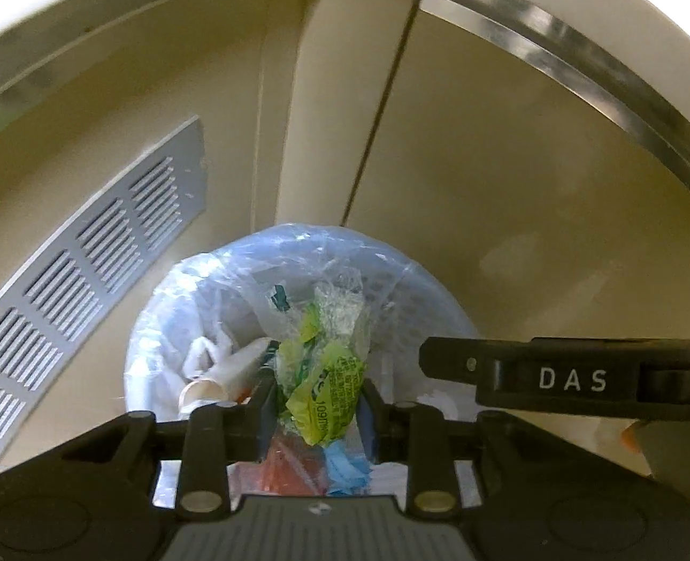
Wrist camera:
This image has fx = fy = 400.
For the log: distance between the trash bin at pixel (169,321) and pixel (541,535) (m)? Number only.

0.240

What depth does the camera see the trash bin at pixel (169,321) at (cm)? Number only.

23.9

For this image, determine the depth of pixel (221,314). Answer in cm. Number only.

28.1

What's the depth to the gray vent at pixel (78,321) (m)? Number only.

0.184

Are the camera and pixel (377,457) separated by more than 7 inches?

nope

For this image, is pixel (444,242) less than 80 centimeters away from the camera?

yep

